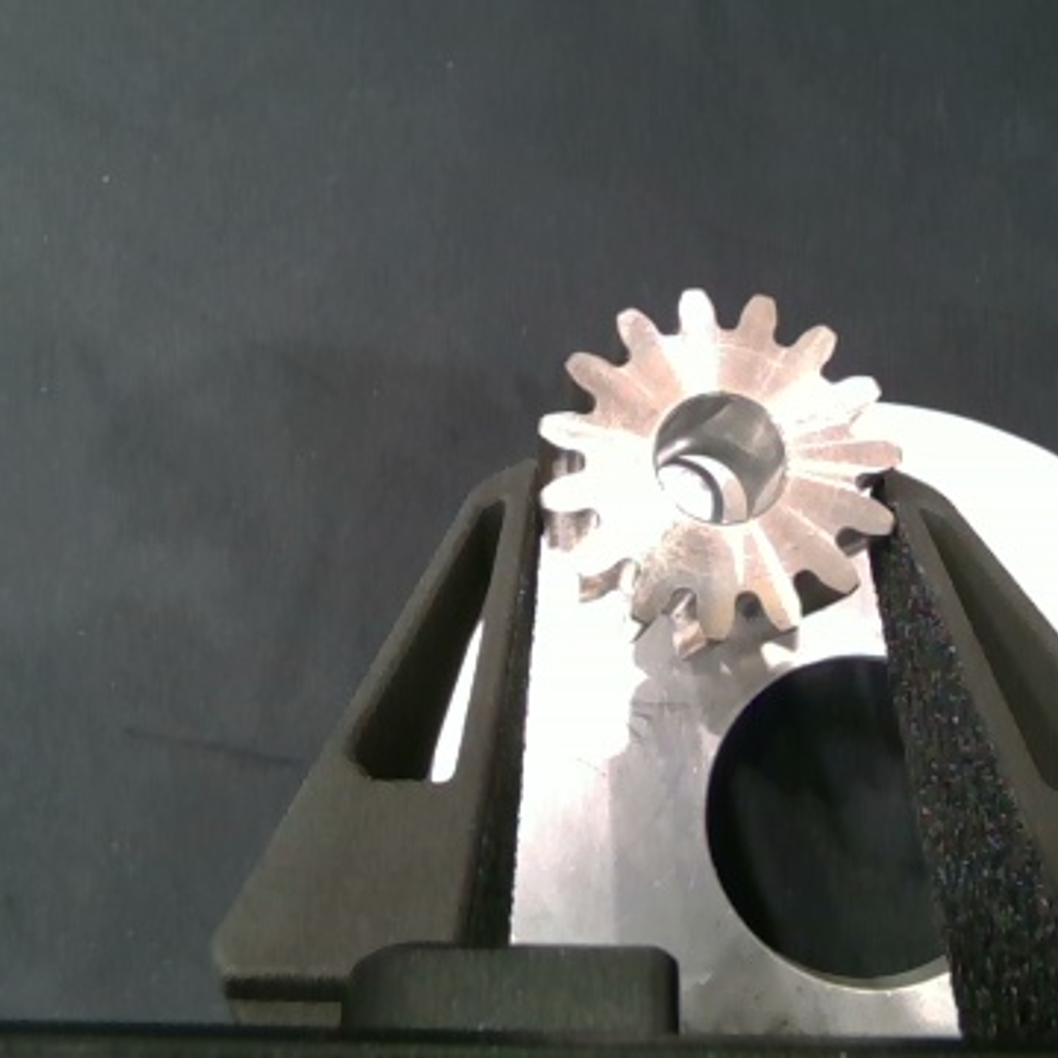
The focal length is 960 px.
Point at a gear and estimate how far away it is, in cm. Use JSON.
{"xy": [718, 483], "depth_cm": 12.6}
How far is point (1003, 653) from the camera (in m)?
0.10
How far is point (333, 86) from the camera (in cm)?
18.9
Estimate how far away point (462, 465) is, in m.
0.17
